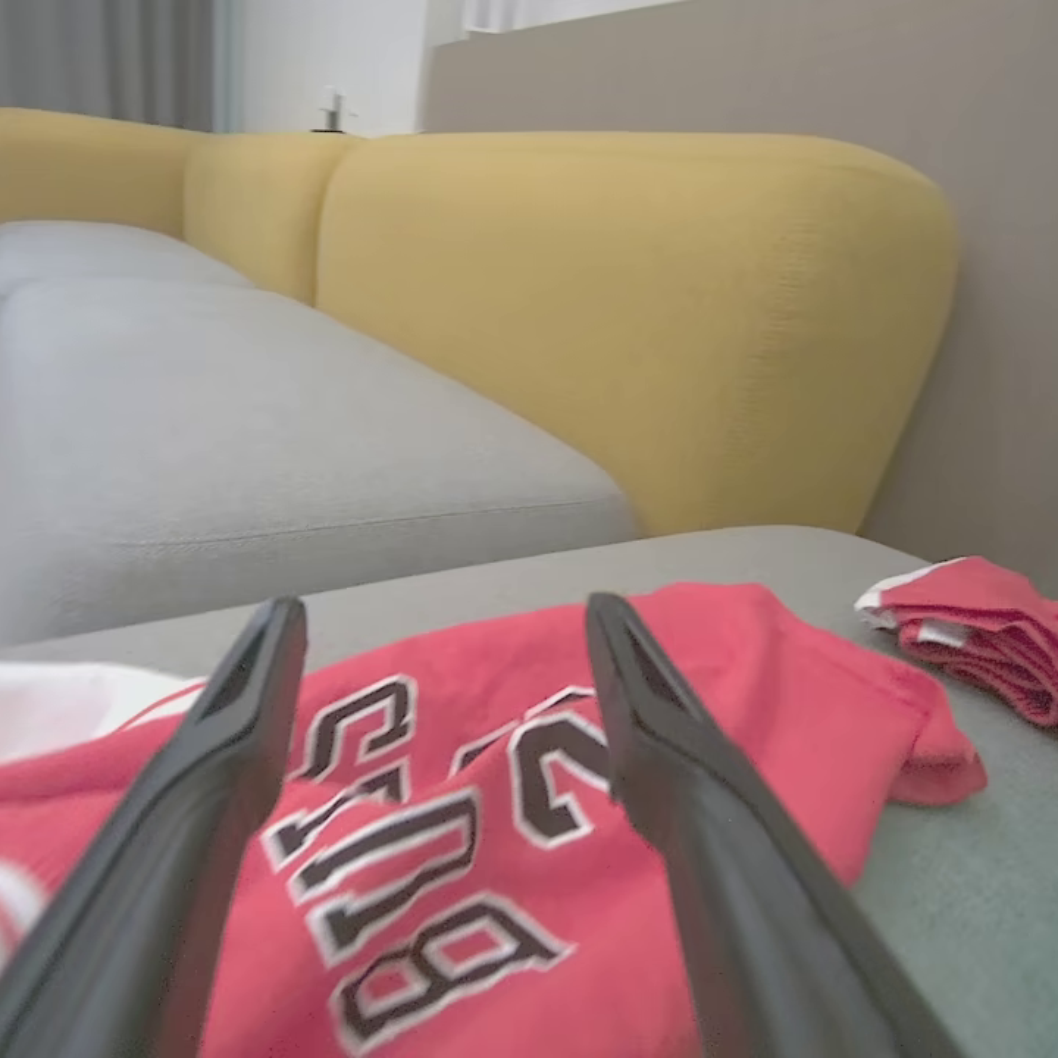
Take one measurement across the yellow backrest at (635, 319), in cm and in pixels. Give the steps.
Physical size ≈ 42.5 cm
Opposite edges: (635, 134), (635, 509)
Size in pixels = 509 − 134 = 375 px
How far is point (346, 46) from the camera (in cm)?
191.3
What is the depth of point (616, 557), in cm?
48.5
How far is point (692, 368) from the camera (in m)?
0.706
